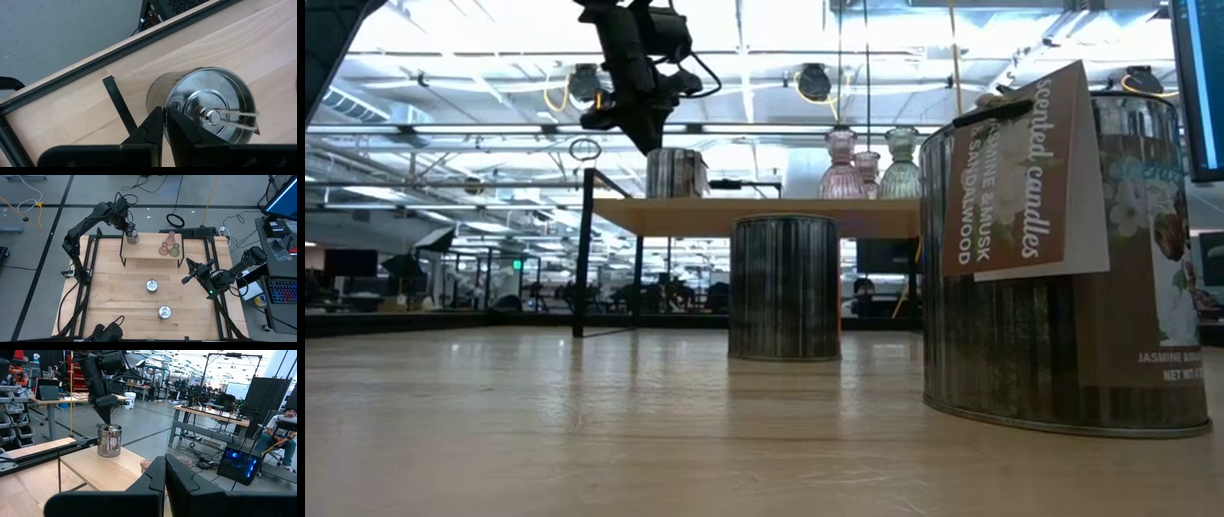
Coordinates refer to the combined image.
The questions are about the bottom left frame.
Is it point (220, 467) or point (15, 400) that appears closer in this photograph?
point (15, 400)

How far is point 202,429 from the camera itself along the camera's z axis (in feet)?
8.489

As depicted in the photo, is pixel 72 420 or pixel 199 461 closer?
pixel 199 461

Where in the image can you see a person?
[272,423]

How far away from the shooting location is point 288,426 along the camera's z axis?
2188 mm

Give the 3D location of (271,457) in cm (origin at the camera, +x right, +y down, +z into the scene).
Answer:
(253.9, 47.3, 307.4)

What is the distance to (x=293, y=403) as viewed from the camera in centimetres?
207.7

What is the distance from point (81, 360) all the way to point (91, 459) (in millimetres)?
288

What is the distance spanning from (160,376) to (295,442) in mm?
4101

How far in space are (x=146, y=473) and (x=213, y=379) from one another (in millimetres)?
4119

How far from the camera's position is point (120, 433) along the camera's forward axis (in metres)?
0.485

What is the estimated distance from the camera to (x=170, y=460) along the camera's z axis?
9.0cm

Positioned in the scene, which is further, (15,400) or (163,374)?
(163,374)

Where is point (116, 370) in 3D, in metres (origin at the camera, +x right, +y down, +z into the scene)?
(-0.098, -0.192, 0.447)

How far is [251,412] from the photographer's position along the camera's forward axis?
2463 mm

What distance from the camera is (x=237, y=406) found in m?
2.684

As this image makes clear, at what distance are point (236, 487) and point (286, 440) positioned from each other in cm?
104.0

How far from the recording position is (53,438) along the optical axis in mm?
2508
